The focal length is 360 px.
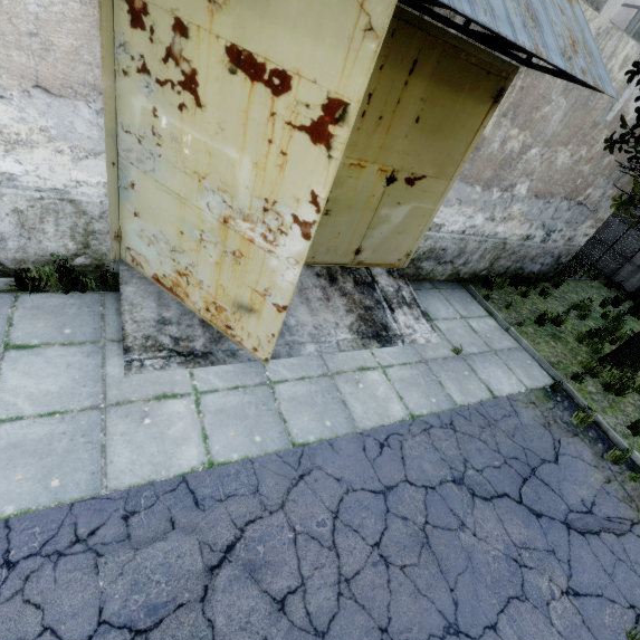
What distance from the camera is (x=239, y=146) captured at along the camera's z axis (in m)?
3.43

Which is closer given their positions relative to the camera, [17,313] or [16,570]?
[16,570]

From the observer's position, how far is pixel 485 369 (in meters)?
6.96

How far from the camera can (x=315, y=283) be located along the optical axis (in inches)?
263

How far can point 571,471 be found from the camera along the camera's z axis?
5.65 meters

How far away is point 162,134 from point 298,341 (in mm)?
3338

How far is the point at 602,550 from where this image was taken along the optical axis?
190 inches

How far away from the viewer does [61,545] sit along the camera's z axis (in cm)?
310

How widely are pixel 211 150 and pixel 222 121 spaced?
1.08 feet

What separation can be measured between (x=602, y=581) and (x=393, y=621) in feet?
9.78

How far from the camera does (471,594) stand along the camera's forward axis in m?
3.88

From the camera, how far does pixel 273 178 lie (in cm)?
340

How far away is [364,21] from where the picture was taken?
8.11 ft

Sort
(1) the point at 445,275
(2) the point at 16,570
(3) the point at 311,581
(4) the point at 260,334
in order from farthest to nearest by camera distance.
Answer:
(1) the point at 445,275
(4) the point at 260,334
(3) the point at 311,581
(2) the point at 16,570

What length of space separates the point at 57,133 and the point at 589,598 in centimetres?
816

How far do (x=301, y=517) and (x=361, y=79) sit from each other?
4152mm

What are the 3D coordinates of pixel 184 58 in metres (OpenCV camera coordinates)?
(-1.27, -2.45, 3.30)

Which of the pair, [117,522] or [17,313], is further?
[17,313]

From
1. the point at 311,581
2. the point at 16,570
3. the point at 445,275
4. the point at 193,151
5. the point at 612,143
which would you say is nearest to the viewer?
the point at 16,570

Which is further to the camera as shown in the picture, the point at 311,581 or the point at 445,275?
the point at 445,275

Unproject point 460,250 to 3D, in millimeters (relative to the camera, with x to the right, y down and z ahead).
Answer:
(3348, -1651, 8482)

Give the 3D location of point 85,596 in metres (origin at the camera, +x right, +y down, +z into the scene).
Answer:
(-1.89, 2.23, 2.92)

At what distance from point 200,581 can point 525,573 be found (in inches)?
144
